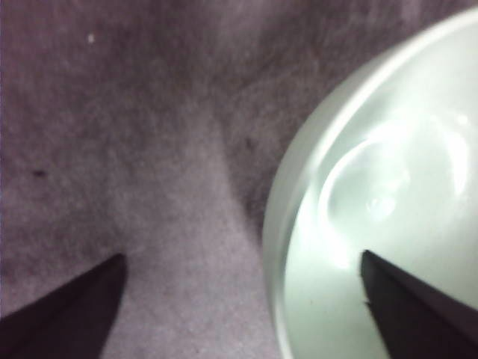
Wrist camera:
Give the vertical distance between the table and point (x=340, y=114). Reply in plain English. Measured up from the table, point (x=340, y=114) is at 0.060 meters.
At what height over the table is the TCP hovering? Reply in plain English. The fingertips are 0.016 meters off the table.
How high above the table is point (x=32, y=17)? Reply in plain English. Relative to the table, the height of point (x=32, y=17) is 0.000 meters.
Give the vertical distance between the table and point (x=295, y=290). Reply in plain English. Point (x=295, y=290) is 0.022 meters above the table.
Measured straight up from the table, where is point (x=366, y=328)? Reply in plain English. Point (x=366, y=328) is 0.027 meters above the table.
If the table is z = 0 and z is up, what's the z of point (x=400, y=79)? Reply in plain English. Point (x=400, y=79) is 0.023 meters above the table.
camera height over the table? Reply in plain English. The camera is 0.126 meters above the table.
